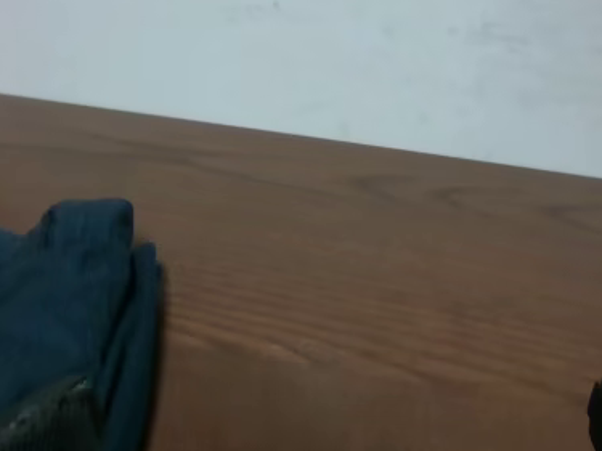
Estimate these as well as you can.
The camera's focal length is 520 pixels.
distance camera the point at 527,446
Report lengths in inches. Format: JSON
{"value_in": 10.9}
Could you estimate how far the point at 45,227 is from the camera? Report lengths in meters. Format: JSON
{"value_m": 0.350}
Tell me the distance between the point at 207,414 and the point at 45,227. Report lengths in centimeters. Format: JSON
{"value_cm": 16.4}
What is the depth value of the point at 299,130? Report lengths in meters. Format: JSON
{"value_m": 0.616}
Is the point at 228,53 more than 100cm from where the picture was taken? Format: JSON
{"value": false}
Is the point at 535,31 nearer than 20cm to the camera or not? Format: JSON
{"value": false}
